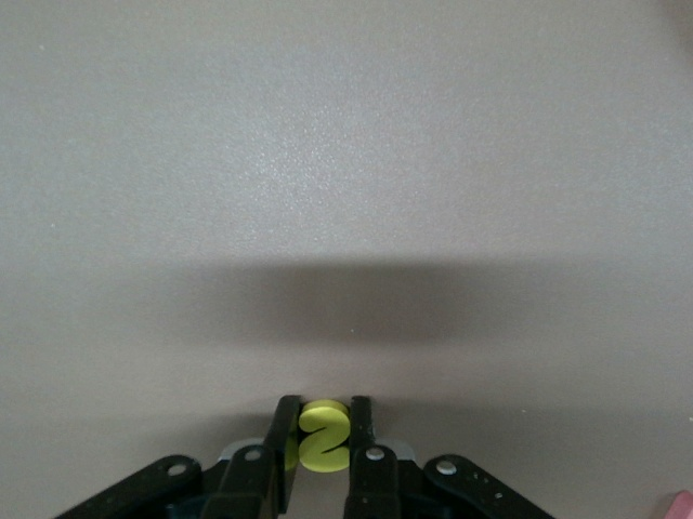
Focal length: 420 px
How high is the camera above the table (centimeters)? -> It's 15.2 cm up.
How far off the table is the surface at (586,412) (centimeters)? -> It's 0.0 cm up.
